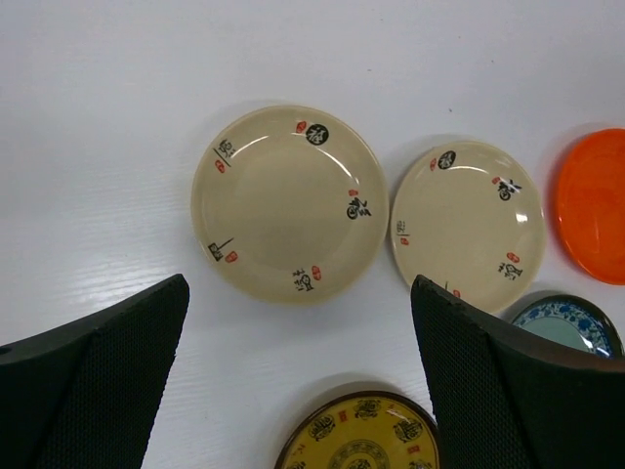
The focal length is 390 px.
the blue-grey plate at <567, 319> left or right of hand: Right
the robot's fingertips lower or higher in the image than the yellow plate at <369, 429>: Higher
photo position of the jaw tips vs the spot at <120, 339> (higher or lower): Higher
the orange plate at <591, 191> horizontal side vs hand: Right
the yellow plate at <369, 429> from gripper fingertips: 0.219 meters
